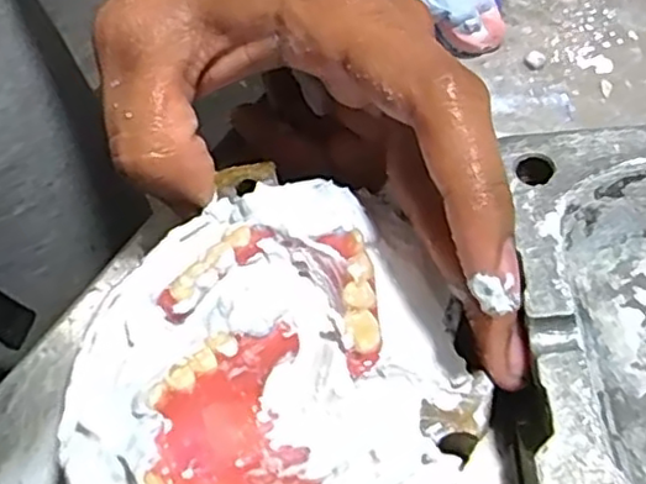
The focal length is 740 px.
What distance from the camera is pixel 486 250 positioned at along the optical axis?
0.527 ft

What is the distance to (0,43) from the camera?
46.1 centimetres

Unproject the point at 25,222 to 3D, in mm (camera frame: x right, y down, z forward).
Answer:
(-187, -15, 525)

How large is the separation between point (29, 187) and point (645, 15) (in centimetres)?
39.2

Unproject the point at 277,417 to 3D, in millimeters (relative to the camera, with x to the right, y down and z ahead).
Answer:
(-10, 44, 194)

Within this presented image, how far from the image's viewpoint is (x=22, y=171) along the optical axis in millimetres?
501

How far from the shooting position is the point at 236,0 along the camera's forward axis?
0.20 metres

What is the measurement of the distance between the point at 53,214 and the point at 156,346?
1.198 feet

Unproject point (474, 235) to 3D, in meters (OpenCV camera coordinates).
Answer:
(0.034, -0.002, 0.162)

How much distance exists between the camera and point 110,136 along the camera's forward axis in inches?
8.31

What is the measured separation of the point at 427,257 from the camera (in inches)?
7.94

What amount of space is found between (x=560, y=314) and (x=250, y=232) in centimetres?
8.5

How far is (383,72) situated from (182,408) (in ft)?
0.30

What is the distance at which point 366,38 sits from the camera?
178 millimetres

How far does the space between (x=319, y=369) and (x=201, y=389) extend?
0.03 m

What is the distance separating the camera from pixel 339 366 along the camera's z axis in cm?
19.2

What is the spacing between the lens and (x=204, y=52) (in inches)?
8.42
